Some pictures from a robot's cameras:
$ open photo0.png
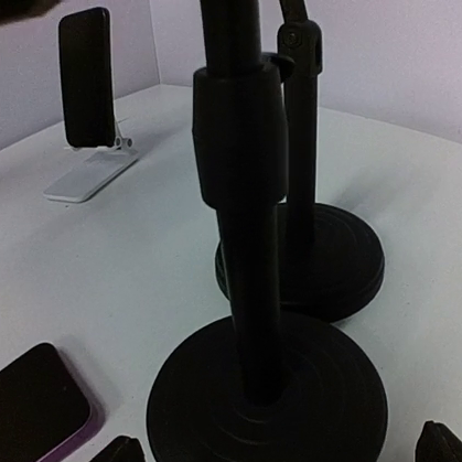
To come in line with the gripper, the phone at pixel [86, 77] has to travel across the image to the right.
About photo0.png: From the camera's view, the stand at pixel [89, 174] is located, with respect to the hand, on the left.
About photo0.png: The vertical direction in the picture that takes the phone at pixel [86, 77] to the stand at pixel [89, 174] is down.
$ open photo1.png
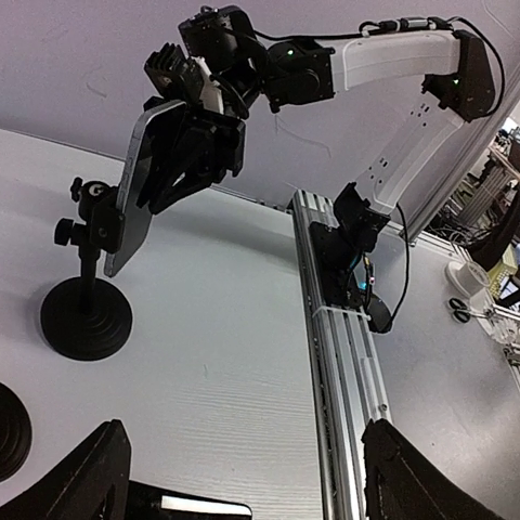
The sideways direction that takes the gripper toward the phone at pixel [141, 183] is left.
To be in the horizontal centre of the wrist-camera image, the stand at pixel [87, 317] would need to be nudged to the right.
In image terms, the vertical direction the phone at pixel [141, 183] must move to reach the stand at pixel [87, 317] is down.
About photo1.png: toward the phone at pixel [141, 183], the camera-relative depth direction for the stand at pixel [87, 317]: closer
